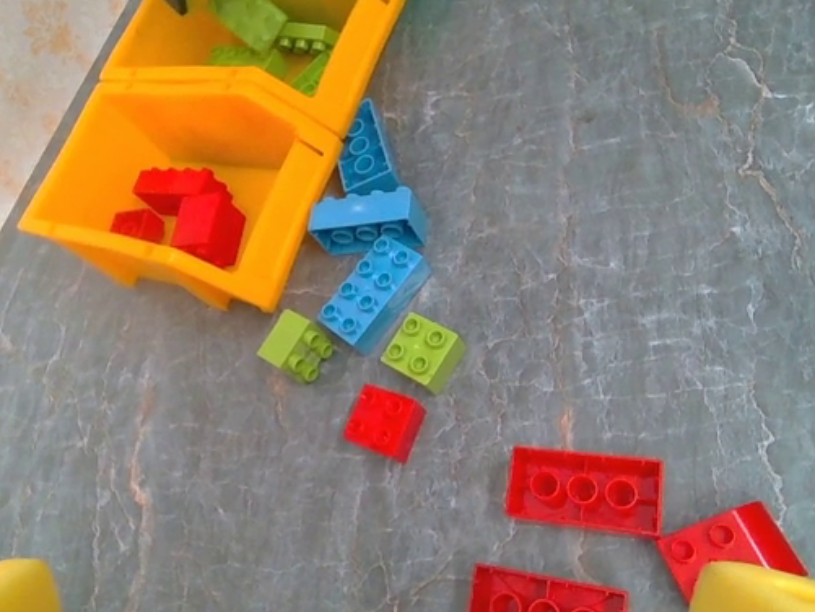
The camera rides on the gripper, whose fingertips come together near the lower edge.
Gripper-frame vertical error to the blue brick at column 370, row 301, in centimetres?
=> 5.9 down
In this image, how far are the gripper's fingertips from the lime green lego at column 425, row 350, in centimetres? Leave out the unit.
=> 24.7
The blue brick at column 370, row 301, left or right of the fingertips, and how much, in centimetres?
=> 0.2 left
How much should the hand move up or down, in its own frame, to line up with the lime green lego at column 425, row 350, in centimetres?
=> 7.3 down
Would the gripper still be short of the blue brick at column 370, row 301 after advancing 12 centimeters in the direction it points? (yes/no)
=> Yes
